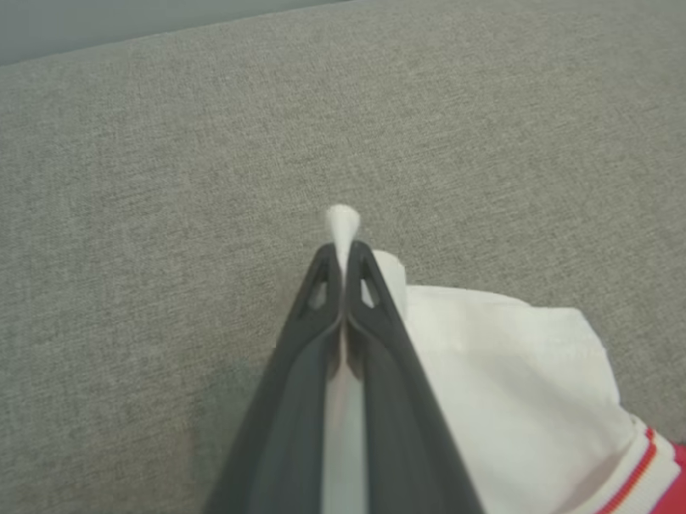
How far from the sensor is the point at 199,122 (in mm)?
170

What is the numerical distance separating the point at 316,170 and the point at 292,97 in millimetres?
41

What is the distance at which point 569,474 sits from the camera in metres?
0.125

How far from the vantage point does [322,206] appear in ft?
0.527

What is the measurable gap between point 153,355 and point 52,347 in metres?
0.033

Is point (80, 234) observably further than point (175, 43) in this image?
No

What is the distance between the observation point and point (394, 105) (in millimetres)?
185

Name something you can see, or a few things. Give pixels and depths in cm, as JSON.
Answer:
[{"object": "white sleeve", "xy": [508, 365], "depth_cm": 13.3}]

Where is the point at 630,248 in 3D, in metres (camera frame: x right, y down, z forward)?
(0.117, -0.003, 0.171)

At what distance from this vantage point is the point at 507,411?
13.2cm

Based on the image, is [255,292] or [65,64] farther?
[65,64]

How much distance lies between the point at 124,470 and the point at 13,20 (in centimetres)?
49.7

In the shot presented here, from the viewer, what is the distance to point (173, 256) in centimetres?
14.6

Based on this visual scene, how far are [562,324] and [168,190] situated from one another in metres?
0.145

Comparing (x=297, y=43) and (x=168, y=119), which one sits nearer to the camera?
(x=168, y=119)

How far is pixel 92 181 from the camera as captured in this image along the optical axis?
154 millimetres

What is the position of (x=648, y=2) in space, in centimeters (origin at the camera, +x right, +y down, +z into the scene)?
(18.8, -15.6, 24.4)

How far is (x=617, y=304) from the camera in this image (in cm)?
16.1
